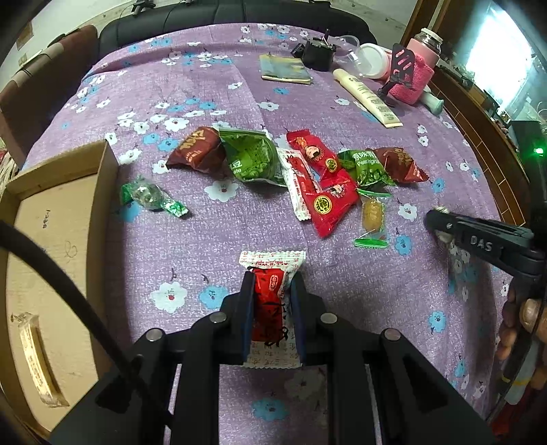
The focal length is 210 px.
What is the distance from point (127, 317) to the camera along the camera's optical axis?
0.114 m

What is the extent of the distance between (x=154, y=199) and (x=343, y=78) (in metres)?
0.335

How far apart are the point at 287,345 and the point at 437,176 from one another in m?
0.290

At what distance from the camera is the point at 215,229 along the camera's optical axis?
15.4cm

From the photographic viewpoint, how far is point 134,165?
0.169 metres

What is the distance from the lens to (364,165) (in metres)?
0.167

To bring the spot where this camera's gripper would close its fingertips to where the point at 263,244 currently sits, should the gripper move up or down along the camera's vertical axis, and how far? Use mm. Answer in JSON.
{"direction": "up", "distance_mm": 21}

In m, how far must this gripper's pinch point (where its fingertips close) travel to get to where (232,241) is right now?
0.042

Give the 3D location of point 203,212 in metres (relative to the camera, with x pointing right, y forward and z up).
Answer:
(-0.053, 0.158, 0.010)

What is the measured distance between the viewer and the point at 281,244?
6.12 inches

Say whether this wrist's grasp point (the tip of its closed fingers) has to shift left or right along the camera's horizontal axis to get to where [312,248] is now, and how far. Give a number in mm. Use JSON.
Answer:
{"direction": "right", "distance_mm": 31}

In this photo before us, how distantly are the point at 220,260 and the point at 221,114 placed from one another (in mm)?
162

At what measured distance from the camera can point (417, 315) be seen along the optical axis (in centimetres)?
14.3

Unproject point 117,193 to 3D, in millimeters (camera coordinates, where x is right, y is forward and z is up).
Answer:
(-142, 154, 29)

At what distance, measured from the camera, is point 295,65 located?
0.295 m

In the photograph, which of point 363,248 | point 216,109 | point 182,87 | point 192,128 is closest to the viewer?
point 363,248

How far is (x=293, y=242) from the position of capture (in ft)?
0.516

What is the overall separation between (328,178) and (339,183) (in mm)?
12

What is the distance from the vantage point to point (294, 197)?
0.161 meters

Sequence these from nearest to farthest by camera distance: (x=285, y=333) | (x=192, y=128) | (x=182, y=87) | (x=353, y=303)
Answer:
(x=285, y=333) → (x=353, y=303) → (x=192, y=128) → (x=182, y=87)

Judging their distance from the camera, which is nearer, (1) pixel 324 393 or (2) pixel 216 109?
(1) pixel 324 393

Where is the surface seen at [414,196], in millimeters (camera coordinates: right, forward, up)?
(164, 200, 33)

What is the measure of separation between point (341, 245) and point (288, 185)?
0.064m

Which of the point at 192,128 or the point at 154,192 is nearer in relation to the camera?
the point at 154,192

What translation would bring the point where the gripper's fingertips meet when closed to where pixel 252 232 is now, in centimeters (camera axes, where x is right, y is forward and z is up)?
(-1.4, 2.6, 2.9)

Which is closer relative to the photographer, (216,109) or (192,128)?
(192,128)

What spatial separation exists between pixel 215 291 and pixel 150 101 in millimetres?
261
